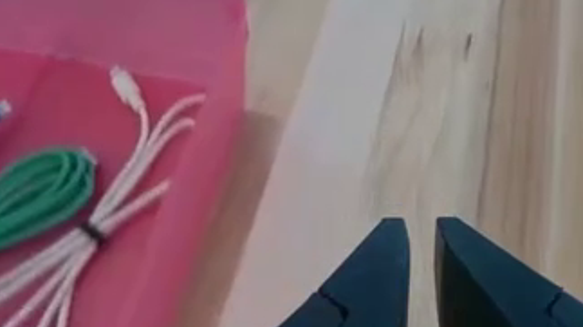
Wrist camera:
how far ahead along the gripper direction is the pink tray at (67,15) about 0.184 metres
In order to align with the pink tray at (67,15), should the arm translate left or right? left
